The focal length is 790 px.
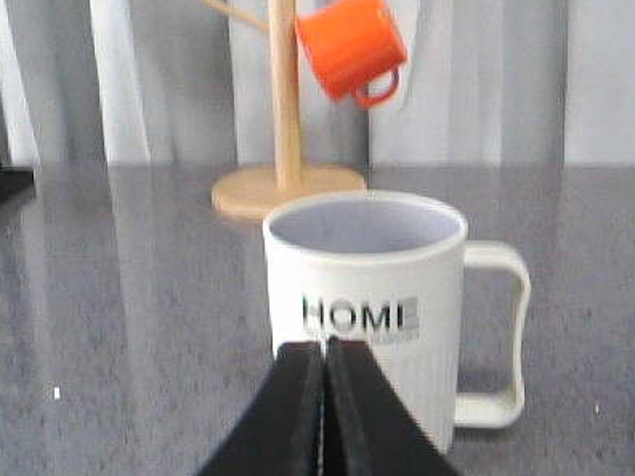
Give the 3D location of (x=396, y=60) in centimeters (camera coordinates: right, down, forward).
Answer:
(6.1, -13.8, 60.6)

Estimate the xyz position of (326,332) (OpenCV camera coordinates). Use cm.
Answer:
(0.3, 3.5, 29.4)

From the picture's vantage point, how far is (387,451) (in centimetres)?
8.3

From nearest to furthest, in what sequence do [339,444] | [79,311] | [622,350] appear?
[339,444] < [622,350] < [79,311]

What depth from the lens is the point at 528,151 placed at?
2.473 ft

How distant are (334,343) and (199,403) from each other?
0.916 feet

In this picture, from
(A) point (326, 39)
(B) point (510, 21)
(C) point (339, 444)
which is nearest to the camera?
(C) point (339, 444)

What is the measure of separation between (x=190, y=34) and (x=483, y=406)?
1.852 feet

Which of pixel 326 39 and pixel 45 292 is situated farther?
pixel 326 39

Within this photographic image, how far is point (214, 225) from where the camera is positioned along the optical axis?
2.016ft

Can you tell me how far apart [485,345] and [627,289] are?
0.118 meters

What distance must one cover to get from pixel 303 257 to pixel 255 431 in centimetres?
20.2

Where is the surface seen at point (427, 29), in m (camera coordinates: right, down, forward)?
(0.099, -0.188, 0.707)

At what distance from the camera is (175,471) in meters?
0.332

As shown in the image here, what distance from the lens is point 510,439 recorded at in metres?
0.344

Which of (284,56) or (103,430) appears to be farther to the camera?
(284,56)

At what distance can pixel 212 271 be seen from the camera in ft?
1.726

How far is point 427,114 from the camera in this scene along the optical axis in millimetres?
738

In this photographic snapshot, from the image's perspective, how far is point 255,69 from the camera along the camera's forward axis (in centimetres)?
76.1

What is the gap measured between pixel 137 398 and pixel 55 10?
53.0 centimetres

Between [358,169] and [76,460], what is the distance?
1.502 ft

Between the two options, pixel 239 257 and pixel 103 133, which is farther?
pixel 103 133

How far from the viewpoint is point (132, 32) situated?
75.0cm
